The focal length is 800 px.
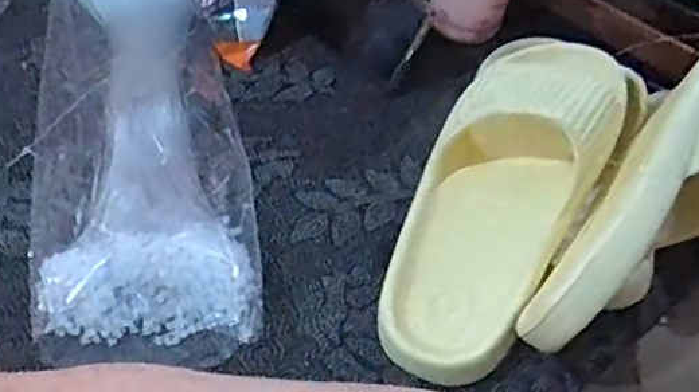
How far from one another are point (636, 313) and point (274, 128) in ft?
0.944

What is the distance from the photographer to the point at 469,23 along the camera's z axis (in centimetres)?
68.8

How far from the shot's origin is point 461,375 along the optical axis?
17.83 inches

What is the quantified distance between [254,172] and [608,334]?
0.848 feet

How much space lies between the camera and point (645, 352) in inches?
19.51

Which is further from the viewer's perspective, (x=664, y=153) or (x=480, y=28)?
(x=480, y=28)

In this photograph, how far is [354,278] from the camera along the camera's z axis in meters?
0.516

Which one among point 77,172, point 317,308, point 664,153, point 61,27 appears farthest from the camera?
point 61,27

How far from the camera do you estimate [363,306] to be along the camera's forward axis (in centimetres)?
49.8

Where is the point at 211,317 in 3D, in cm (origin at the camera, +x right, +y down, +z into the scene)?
(-8.1, 7.2, 46.8)

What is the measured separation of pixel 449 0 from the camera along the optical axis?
68.3 centimetres

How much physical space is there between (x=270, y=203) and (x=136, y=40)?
8.15 inches

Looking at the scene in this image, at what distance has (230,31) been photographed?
0.656 meters

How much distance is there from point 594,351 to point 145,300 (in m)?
0.267

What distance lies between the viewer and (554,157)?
507mm

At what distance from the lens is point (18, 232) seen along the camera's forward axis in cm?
51.0

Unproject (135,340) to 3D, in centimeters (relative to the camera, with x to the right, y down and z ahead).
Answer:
(-12.6, 8.5, 46.6)

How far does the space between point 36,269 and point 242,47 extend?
26.9cm

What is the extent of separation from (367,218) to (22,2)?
14.88 inches

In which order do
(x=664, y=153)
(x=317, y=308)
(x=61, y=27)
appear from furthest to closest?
(x=61, y=27)
(x=317, y=308)
(x=664, y=153)

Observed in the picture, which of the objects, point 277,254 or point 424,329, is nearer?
point 424,329

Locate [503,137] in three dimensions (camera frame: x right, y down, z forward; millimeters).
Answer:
(99, -38, 523)
